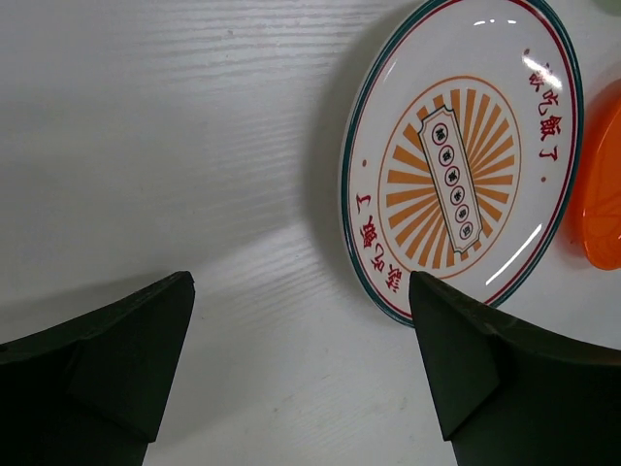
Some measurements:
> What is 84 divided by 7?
84 divided by 7 is 12.
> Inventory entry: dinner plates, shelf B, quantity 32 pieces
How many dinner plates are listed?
The entry lists 32 pieces.
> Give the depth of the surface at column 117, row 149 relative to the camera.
Approximately 132 millimetres
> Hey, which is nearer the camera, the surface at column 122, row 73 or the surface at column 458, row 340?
The surface at column 458, row 340
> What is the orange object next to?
The round patterned plate
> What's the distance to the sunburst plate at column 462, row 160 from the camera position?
Approximately 210 millimetres
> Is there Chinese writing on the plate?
Yes, there are Chinese characters on it.
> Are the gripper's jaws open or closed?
Open
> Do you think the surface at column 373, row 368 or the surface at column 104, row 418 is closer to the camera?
The surface at column 104, row 418
